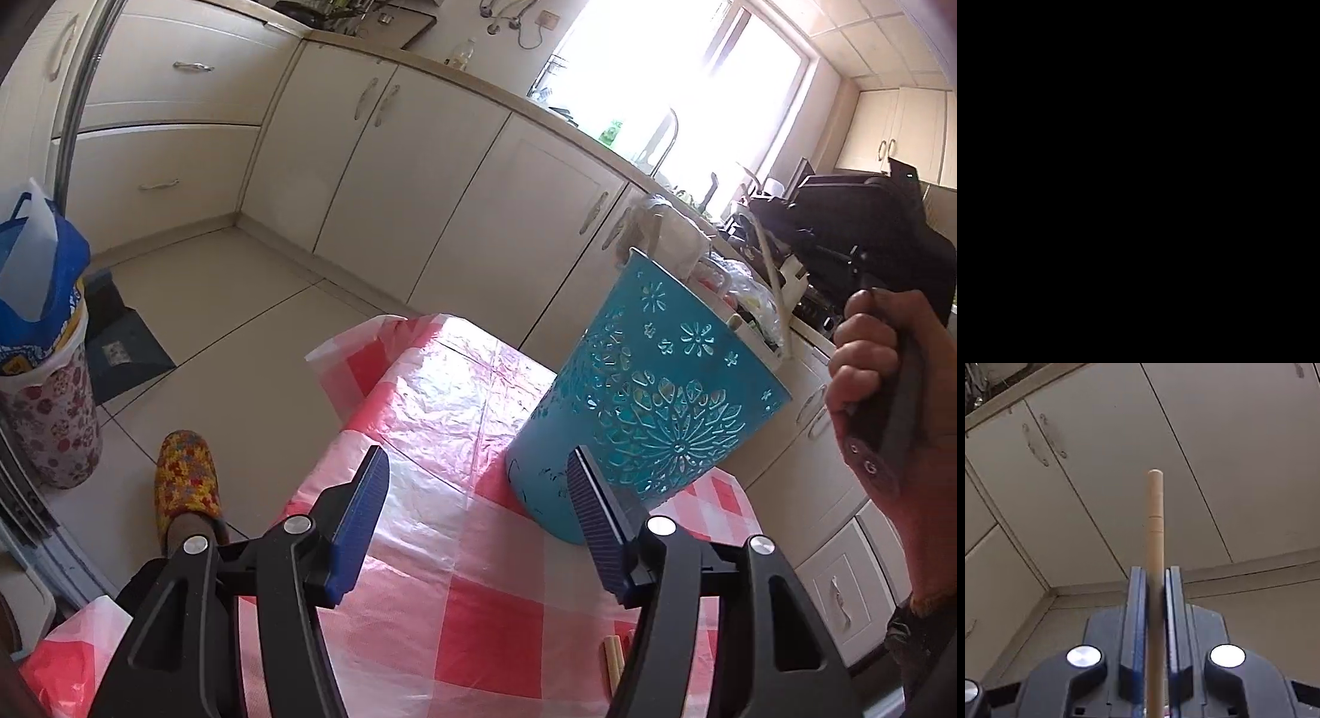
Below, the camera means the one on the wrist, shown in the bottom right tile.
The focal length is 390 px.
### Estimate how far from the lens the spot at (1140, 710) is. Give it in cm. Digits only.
7.7

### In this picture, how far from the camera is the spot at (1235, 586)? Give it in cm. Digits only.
115.1

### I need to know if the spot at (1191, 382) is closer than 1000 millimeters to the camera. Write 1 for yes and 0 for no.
1

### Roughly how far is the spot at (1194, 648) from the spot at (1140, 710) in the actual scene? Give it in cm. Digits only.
2.1

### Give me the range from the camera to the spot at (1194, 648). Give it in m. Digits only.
0.090

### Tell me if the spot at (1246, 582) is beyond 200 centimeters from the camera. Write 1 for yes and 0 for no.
0

